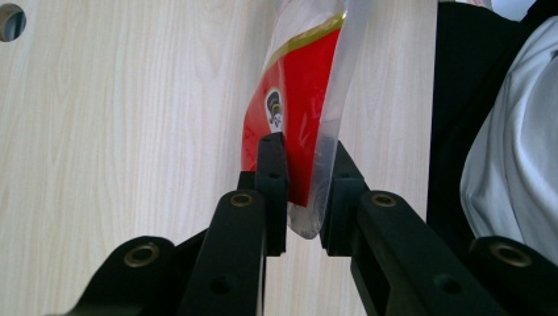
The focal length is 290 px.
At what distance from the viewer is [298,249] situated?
12.18 inches

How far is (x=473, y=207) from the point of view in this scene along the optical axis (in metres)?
0.335

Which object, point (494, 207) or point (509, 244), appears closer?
point (509, 244)

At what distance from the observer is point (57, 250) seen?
0.330 metres

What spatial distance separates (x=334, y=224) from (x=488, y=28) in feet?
1.518

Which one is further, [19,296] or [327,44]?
[19,296]

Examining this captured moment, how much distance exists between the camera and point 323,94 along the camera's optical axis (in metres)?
0.084

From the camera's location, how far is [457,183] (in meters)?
0.374

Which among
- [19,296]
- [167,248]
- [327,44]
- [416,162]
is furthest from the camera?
[19,296]

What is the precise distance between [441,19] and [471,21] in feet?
0.132

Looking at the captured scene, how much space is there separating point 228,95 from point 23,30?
27.3 cm

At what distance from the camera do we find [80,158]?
1.099 ft

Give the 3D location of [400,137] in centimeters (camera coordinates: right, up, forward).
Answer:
(13.2, 2.2, 30.9)

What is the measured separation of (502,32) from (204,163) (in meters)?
0.438

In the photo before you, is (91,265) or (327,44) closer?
(327,44)

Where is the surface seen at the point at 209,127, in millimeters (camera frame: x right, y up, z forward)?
(-79, 35, 326)

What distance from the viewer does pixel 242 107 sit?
1.064 ft

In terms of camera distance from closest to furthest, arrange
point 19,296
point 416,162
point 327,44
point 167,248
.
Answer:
point 167,248 < point 327,44 < point 416,162 < point 19,296

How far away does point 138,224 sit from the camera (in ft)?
1.064

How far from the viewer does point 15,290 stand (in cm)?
33.0

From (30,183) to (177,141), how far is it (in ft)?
0.609

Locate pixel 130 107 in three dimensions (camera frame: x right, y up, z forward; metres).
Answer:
(-0.174, 0.060, 0.334)

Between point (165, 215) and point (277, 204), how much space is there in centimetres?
27.5
